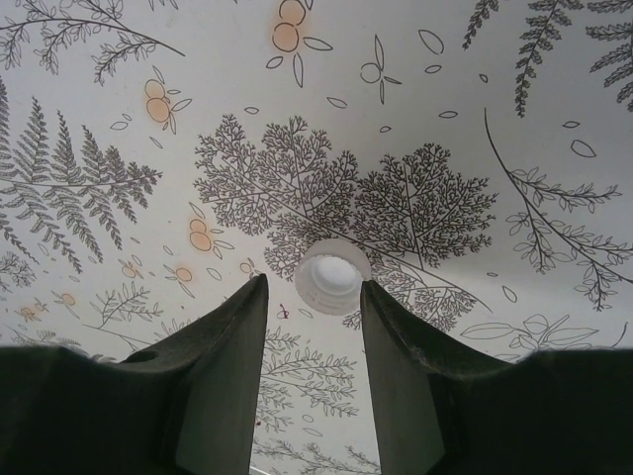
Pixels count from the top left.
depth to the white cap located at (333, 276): 162 millimetres
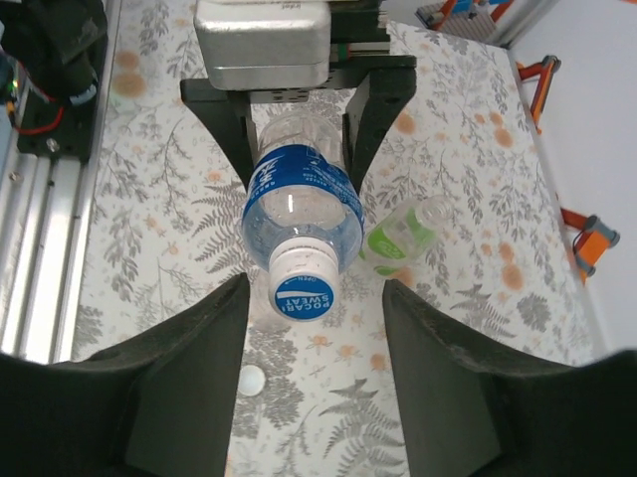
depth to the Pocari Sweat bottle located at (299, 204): 181 millimetres
